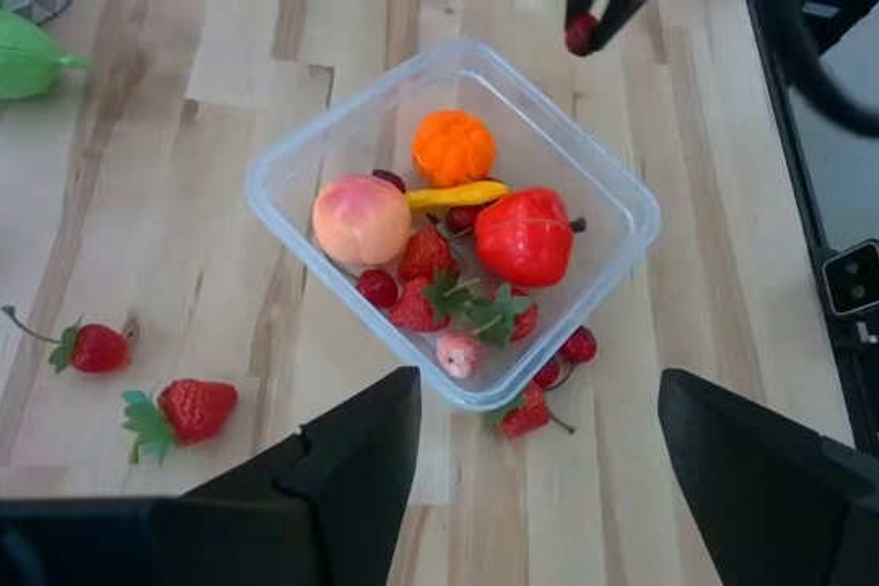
Splitting the image down the middle, would the left piece hold more or less of the strawberry at 90,350 than the right piece?
Answer:
more
Suppose someone rolled the strawberry at 90,350 directly at the smaller berry at 376,284. Would it head toward the right or left of the photo?
Answer:
right
Claim one: the large red fruit at 524,233 sits left of the stem at 7,310. Claim two: the large red fruit at 524,233 sits right of the stem at 7,310. Which claim is true, the first claim or the second claim?
Answer:
the second claim
If the large red fruit at 524,233 and the smaller berry at 376,284 traded places in a tray, with the large red fruit at 524,233 moving to where the smaller berry at 376,284 is, which way in the image would the large red fruit at 524,233 move, left or right?
Answer:
left
